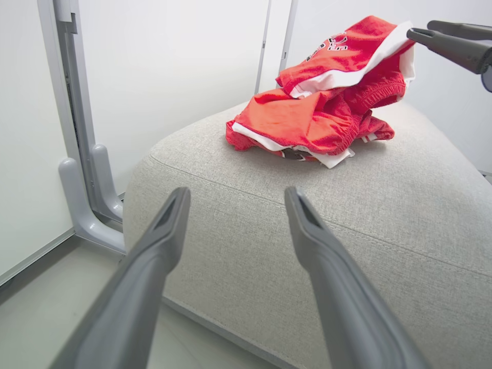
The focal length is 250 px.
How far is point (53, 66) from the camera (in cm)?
41.9
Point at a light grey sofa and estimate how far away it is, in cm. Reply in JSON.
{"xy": [380, 215], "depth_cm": 26.0}
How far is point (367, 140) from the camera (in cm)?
38.1
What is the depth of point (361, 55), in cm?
31.4
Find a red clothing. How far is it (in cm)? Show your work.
Position in the image: (323, 113)
Opposite edges: (244, 150), (413, 58)
Span in pixels = sqrt((413 - 244)^2 + (150 - 58)^2) = 192 px
Actual span: about 24.7 cm
Distance from the camera = focal length * actual span / span in pixels = 250 * 24.7 / 192 = 32.2 cm
